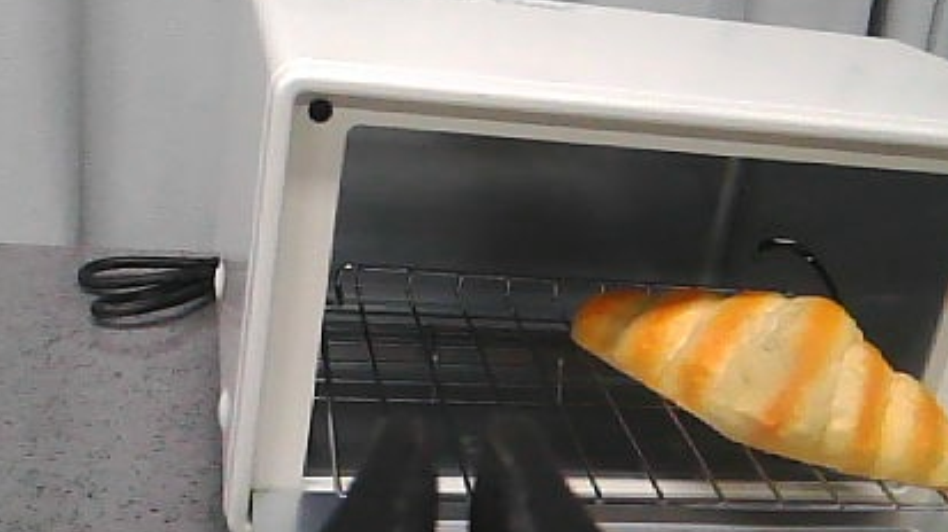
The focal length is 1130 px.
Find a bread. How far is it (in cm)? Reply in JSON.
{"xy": [783, 372], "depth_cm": 41.6}
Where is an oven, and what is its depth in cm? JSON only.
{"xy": [455, 124], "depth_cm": 37.6}
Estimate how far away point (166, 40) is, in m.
0.70
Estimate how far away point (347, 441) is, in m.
0.47
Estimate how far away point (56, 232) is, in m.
0.70
